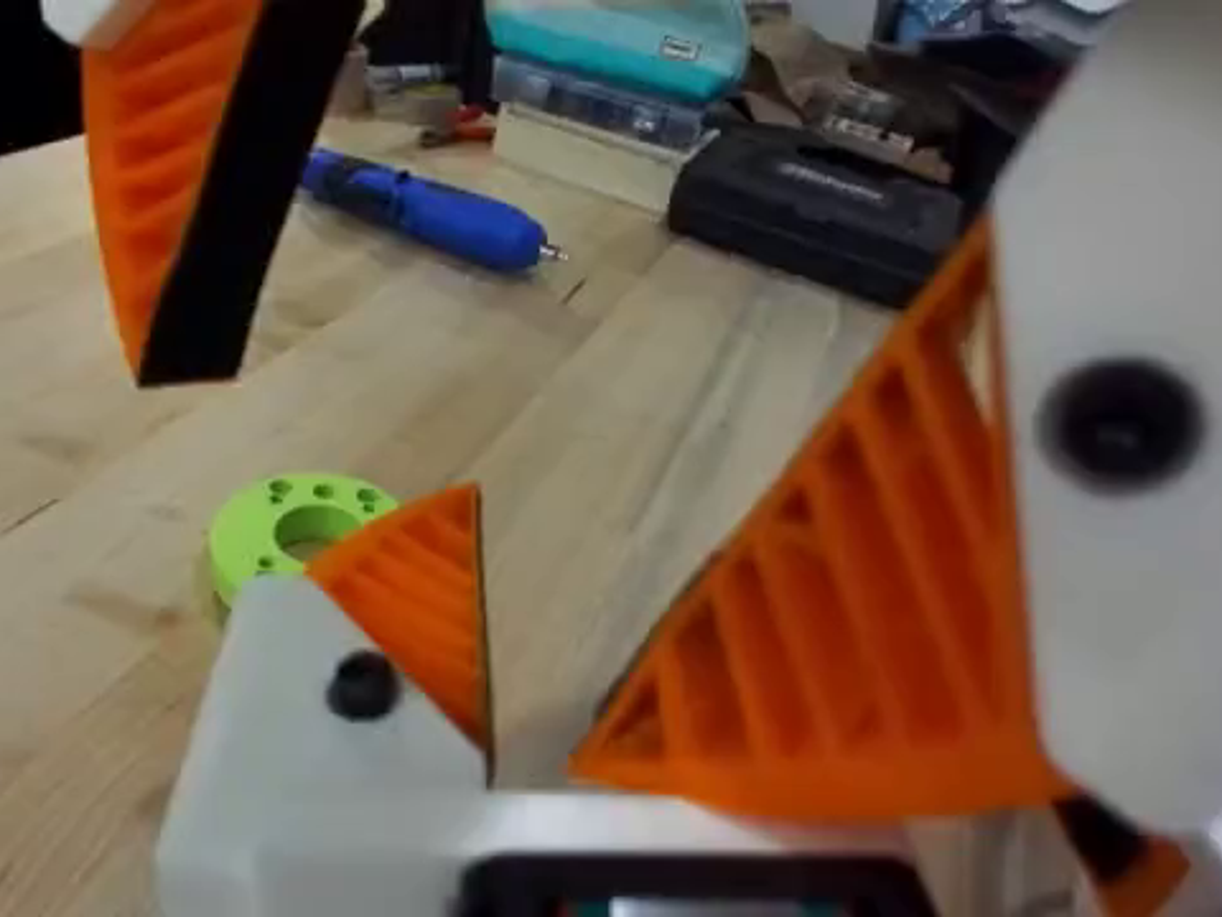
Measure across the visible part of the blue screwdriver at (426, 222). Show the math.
Real span ≈ 4.2 cm
Edges: (419, 242), (440, 185)
Apparent span = sqrt((440 - 419)^2 + (242 - 185)^2) = 61 px
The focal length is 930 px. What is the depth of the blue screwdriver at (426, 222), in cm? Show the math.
Distance from the camera = focal length * real span / apparent span = 930 * 4.2 / 61 = 64.0 cm
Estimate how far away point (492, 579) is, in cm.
40.2
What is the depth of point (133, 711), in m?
0.32
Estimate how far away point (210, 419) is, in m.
0.46
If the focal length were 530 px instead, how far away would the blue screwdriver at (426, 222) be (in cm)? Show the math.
Distance from the camera = focal length * real span / apparent span = 530 * 4.2 / 61 = 36.5 cm
